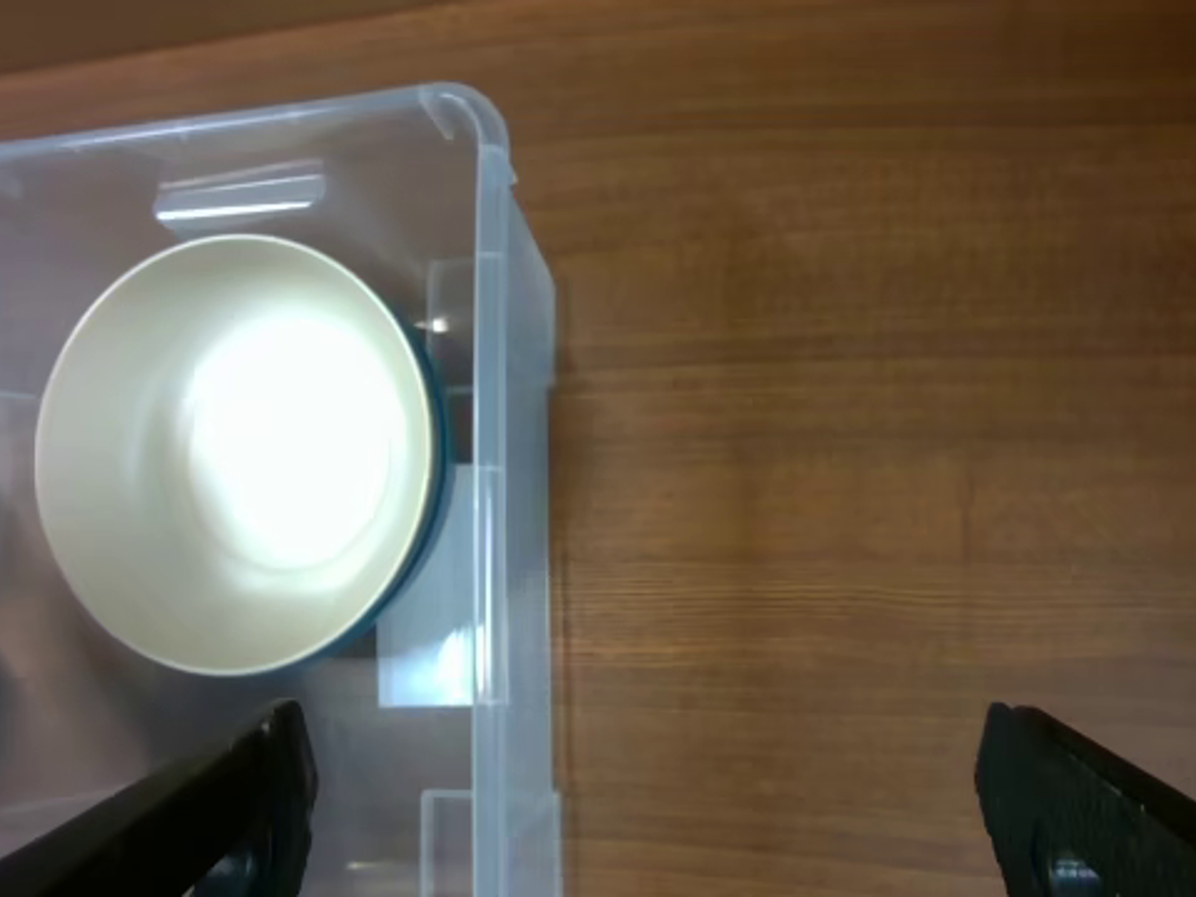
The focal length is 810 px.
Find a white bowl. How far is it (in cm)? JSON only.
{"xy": [237, 427], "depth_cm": 40.9}
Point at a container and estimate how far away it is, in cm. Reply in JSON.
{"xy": [365, 175], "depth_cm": 35.2}
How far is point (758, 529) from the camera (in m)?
0.400
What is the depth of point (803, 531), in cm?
39.6
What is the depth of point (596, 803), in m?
0.391
